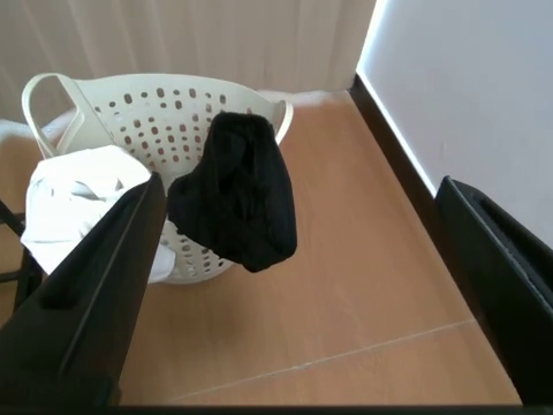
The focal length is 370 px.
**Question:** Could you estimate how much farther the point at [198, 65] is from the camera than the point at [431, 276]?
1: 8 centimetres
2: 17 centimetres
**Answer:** 2: 17 centimetres

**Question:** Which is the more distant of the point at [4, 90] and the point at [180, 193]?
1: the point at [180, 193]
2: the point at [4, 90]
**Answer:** 2: the point at [4, 90]

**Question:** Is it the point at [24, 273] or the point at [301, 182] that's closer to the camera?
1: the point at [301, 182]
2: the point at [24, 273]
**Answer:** 2: the point at [24, 273]

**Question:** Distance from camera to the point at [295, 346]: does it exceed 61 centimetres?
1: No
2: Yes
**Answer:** 2: Yes

